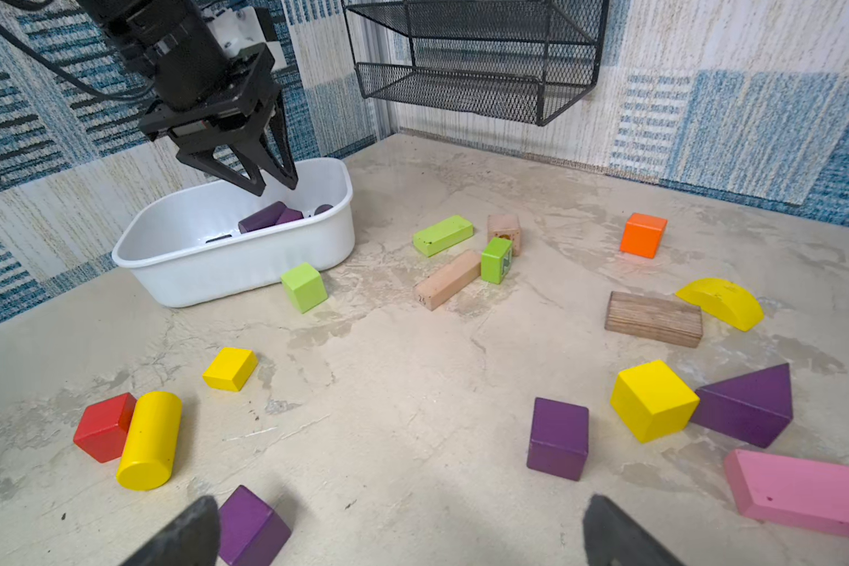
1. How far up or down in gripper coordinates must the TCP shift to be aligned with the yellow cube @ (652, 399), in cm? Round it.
down 5 cm
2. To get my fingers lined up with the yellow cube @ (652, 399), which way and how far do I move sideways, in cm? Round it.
right 14 cm
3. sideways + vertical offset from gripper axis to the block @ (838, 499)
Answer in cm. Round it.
right 21 cm and down 7 cm
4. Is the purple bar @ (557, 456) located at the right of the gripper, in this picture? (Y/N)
Y
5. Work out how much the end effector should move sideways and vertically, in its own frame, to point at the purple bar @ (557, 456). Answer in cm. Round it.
right 8 cm and down 7 cm
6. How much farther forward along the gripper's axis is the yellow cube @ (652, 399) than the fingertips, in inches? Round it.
4 in
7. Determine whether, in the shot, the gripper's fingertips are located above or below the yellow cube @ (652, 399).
below
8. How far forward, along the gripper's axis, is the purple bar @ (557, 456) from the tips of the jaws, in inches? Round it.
3 in
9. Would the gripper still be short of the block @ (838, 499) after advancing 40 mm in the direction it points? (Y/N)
Y
